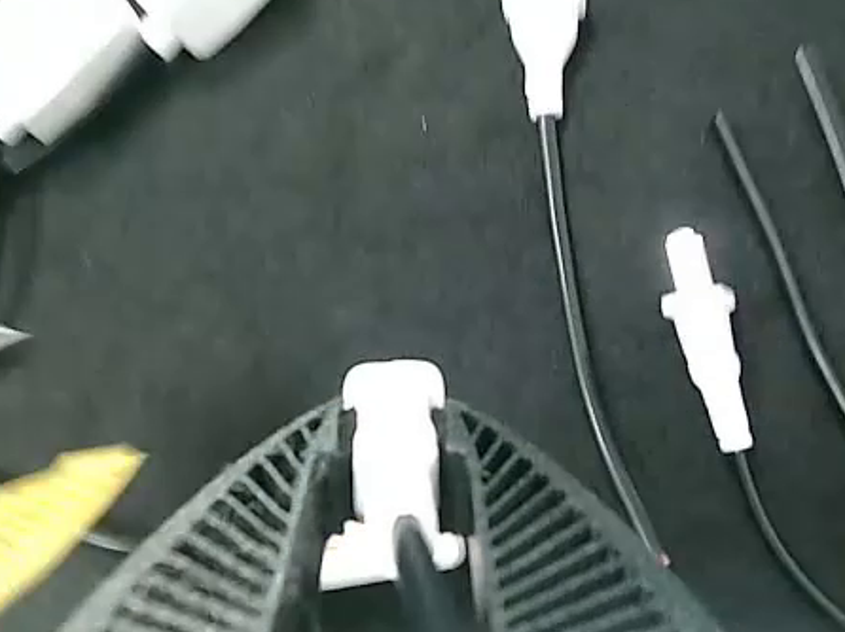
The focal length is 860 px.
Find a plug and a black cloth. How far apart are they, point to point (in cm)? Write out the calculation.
Plug: at (542, 6), depth ≈ 25.4 cm
Black cloth: at (294, 207), depth ≈ 25.4 cm
Difference across the image ≈ 9.4 cm
Depth difference = 25.4 - 25.4 = 0.0 cm
Distance = √(difference across the image² + depth difference²) = √(9.4² + 0.0²) = 9.4 cm
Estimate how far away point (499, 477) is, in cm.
11.1
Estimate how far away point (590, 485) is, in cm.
21.3
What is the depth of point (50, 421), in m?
0.247
